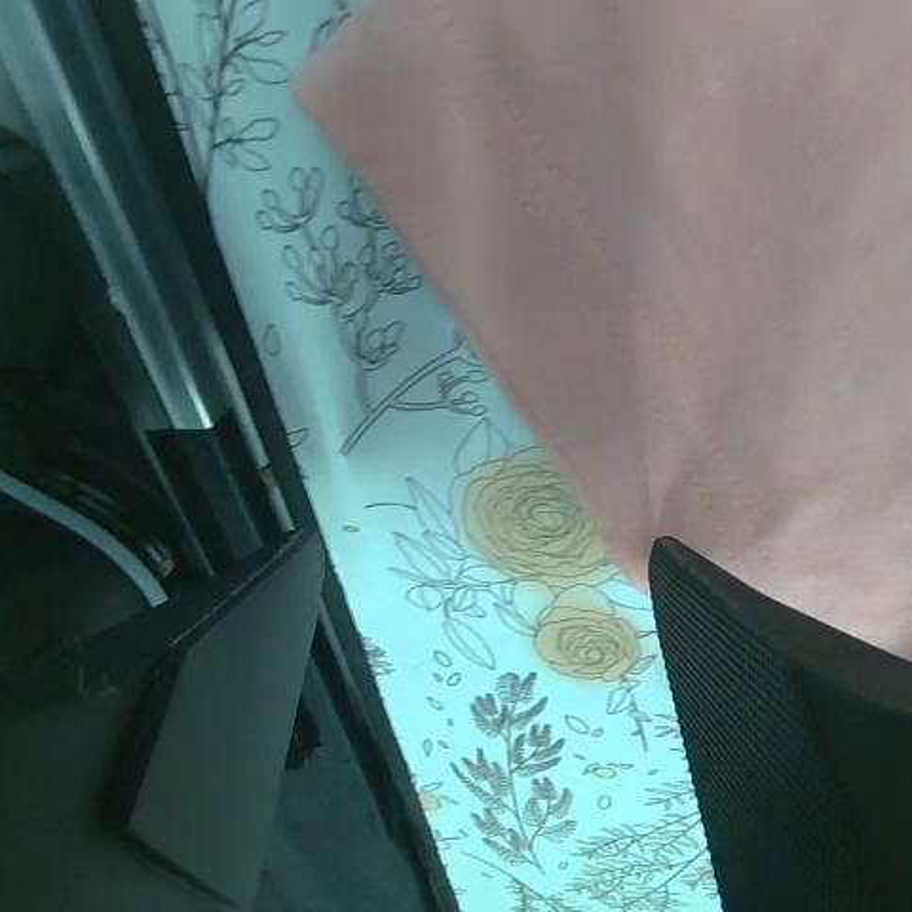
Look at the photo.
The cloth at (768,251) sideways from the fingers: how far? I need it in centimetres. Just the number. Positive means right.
4.7
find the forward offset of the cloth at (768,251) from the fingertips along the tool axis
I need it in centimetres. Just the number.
2.1
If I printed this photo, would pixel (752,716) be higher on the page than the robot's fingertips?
no
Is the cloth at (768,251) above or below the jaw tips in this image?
above
